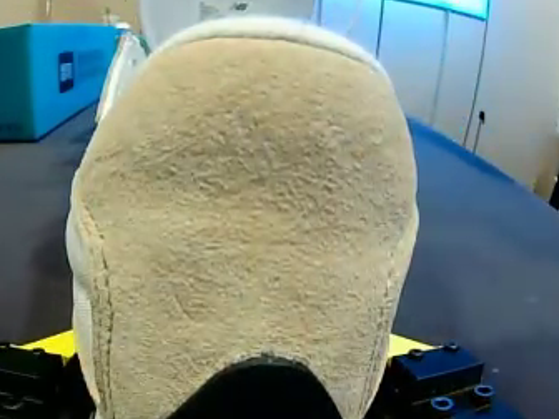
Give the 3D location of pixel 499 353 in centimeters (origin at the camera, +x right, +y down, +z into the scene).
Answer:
(12.0, 7.6, 15.0)

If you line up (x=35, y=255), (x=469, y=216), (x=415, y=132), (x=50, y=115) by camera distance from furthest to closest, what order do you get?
1. (x=415, y=132)
2. (x=50, y=115)
3. (x=469, y=216)
4. (x=35, y=255)

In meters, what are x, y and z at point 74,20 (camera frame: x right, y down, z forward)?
(-1.486, -1.415, 2.011)

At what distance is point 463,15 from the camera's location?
1.328 meters

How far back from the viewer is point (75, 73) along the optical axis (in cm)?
42.1

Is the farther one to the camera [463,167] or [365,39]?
[365,39]

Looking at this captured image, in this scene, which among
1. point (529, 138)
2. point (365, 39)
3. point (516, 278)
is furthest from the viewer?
point (529, 138)

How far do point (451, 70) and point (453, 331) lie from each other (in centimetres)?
236.6

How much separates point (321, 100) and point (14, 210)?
249mm

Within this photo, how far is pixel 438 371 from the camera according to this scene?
0.073 m

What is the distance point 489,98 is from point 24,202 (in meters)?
2.651

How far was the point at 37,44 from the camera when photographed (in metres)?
0.294

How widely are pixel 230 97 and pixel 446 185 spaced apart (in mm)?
375

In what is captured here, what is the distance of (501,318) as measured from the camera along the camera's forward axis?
175 mm

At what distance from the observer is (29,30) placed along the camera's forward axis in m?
0.270

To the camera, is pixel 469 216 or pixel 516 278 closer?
pixel 516 278

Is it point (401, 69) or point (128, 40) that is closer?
point (128, 40)

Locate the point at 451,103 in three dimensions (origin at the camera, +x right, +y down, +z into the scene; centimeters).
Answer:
(120.0, -69.6, 213.1)

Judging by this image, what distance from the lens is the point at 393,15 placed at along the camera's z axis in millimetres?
1895

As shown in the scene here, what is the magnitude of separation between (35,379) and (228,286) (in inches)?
1.94

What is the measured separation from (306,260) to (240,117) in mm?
25

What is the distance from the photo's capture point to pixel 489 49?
1.941 meters

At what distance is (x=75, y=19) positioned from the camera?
2.004 meters
